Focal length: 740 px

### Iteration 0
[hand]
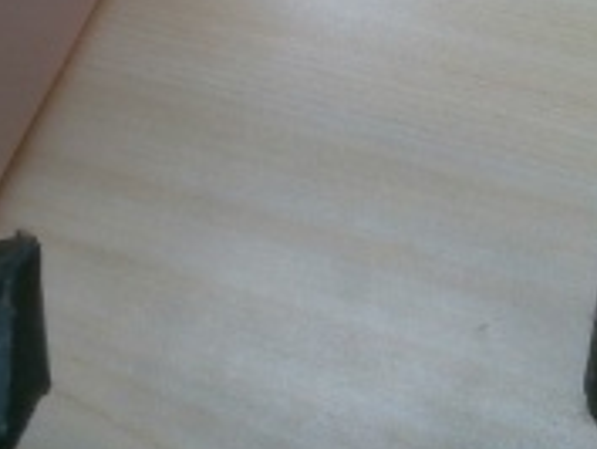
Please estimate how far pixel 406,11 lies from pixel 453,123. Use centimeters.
3.2 centimetres.

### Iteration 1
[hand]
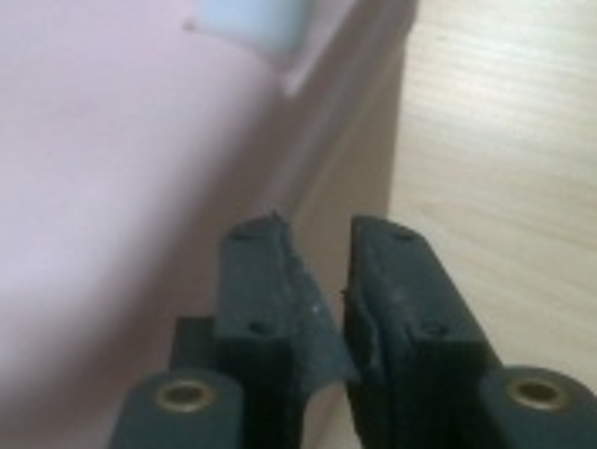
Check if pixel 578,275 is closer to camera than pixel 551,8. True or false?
True.
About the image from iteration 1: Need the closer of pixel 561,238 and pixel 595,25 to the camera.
Pixel 561,238.
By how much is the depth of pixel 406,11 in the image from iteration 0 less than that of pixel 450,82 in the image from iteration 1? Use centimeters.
18.1 centimetres.
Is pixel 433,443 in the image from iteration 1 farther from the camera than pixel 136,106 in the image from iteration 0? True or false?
False.
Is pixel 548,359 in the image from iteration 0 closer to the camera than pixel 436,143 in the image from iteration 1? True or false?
True.
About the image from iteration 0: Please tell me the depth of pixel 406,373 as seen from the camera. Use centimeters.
12.9 centimetres.
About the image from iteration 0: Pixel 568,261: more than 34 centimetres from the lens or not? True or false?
False.
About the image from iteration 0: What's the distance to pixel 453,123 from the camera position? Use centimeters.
15.5 centimetres.
